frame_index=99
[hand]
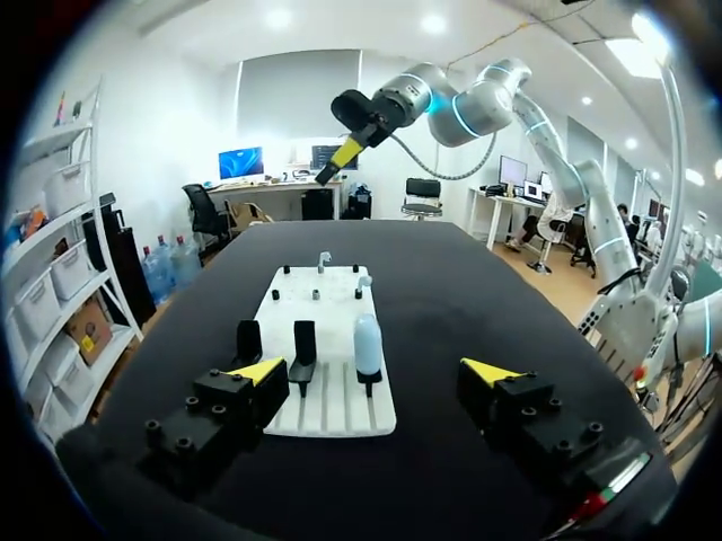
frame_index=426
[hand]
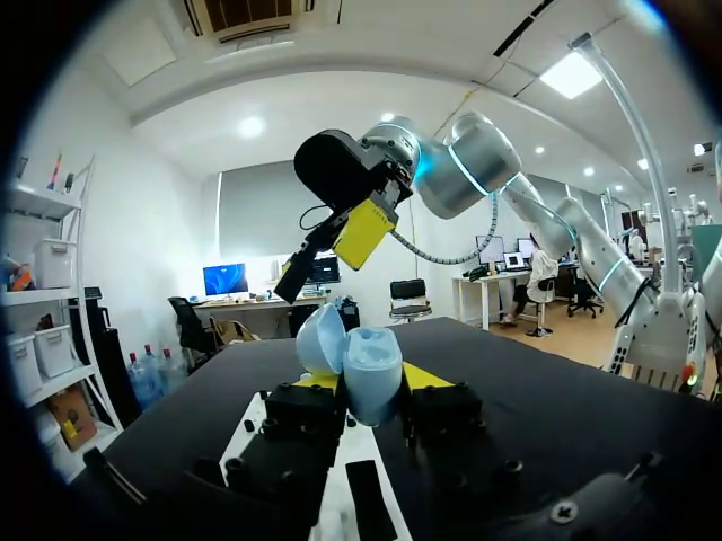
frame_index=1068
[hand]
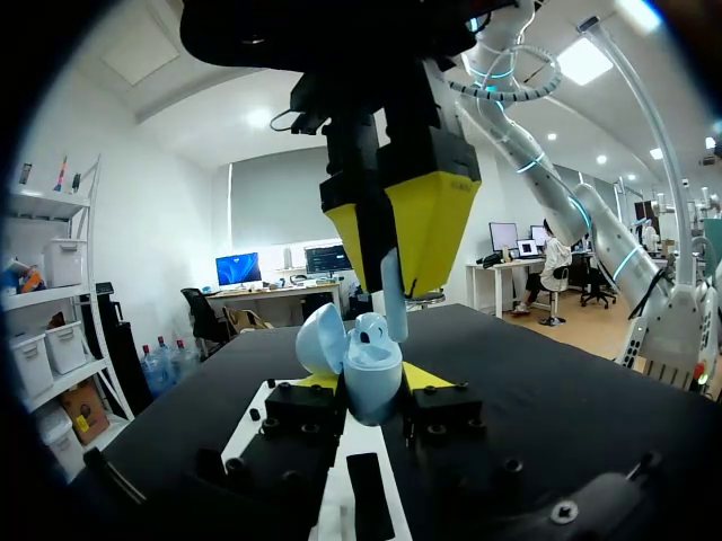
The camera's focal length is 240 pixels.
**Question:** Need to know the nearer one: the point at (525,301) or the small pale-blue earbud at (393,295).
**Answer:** The small pale-blue earbud at (393,295).

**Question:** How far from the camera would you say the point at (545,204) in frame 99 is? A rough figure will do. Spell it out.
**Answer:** Seven feet.

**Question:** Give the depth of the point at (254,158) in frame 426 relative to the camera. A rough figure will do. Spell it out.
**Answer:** Eight feet.

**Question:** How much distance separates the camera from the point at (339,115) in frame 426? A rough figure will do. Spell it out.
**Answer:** Six feet.

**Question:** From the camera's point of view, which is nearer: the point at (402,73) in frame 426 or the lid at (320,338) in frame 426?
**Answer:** The lid at (320,338) in frame 426.

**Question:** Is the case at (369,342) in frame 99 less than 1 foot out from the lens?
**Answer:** Yes.

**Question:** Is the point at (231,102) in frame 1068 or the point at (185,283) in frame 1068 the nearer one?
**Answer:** The point at (231,102) in frame 1068.

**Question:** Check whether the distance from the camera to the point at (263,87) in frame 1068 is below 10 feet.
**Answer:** Yes.

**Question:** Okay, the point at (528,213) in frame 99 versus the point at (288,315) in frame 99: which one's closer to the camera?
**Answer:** The point at (288,315) in frame 99.

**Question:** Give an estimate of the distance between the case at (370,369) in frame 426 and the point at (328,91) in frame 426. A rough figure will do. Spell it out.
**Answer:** Seven feet.

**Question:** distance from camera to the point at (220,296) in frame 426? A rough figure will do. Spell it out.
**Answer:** Seven feet.

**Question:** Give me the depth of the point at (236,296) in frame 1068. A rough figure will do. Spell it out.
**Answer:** Seven feet.

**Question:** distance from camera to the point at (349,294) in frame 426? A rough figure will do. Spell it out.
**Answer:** Nine feet.

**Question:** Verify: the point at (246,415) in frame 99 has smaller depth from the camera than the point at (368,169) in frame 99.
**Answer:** Yes.

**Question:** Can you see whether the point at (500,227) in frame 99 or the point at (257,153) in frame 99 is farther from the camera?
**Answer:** The point at (500,227) in frame 99.

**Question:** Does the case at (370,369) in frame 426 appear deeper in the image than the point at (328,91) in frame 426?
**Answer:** No.

